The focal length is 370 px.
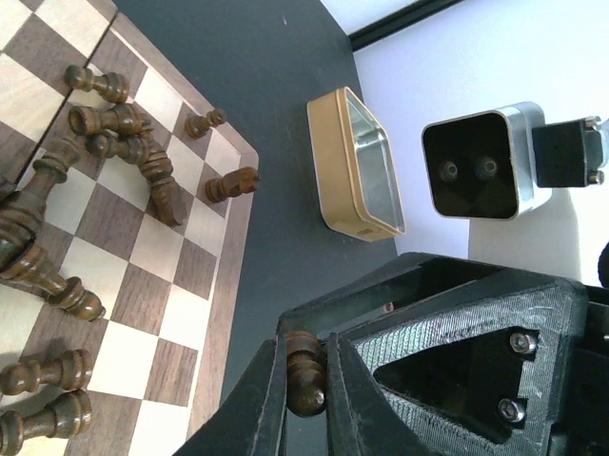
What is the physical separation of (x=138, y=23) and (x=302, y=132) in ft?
0.776

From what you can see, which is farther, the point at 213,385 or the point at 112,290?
the point at 213,385

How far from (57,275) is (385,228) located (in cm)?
42.9

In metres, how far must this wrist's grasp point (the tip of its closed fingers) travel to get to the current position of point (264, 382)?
0.030

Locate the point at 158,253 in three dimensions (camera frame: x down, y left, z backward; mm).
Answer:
(13, 82, -208)

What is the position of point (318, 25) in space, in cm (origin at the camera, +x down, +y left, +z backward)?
(-35.1, -2.1, -63.4)

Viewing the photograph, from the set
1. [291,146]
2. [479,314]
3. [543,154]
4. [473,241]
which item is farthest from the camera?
[291,146]

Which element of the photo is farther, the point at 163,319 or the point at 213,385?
the point at 213,385

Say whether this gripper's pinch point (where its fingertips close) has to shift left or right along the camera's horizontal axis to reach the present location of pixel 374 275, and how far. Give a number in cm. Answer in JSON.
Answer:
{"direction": "right", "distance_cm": 2.6}

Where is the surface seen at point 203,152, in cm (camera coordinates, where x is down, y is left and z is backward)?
(-5.4, 7.2, -26.0)

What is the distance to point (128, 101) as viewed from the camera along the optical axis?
213 millimetres

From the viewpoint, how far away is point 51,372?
0.454 ft

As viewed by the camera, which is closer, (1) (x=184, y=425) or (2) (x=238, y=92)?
(1) (x=184, y=425)

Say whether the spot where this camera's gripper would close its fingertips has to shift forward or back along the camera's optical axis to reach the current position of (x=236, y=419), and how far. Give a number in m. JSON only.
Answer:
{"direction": "back", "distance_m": 0.040}

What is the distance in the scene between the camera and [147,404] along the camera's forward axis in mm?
182

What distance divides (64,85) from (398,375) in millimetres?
204

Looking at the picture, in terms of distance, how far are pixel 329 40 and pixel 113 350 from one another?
0.649 m

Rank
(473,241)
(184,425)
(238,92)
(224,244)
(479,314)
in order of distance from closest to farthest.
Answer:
1. (479,314)
2. (473,241)
3. (184,425)
4. (224,244)
5. (238,92)

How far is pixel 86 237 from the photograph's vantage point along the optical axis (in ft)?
0.568

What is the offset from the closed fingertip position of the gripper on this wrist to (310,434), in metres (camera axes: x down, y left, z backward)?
(0.154, -0.004, -0.243)

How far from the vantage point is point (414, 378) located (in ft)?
0.496

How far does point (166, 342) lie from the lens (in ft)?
0.654

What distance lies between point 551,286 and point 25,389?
0.180 m

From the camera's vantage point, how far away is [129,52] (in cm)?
22.1

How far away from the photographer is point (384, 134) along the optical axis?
0.622 metres

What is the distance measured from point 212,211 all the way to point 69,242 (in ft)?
0.330

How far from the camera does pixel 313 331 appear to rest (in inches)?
4.86
